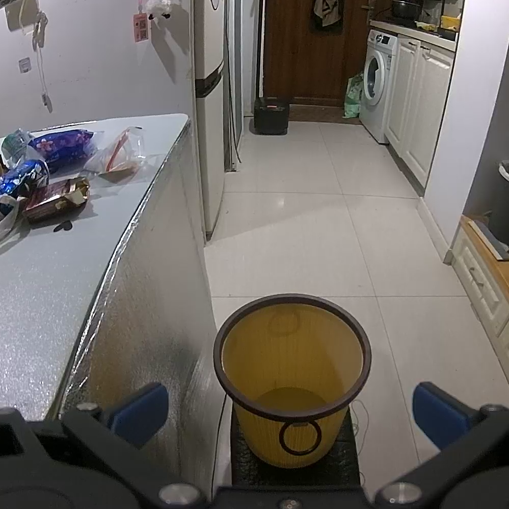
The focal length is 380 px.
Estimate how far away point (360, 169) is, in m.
2.24
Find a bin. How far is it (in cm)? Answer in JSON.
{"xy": [293, 372], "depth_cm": 78.1}
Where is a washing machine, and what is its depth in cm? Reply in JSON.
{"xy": [380, 86], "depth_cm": 237.8}
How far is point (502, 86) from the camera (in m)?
1.05
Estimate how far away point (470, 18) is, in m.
1.14
